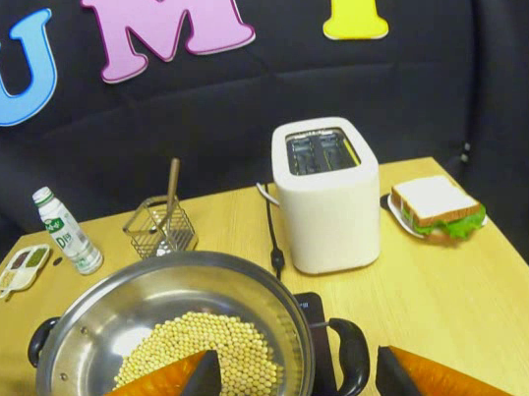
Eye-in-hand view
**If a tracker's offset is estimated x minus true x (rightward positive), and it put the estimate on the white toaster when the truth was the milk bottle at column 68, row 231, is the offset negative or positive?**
positive

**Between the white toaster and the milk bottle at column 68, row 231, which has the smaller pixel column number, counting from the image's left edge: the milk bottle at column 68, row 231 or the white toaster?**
the milk bottle

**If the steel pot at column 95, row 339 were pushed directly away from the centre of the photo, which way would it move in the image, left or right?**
left

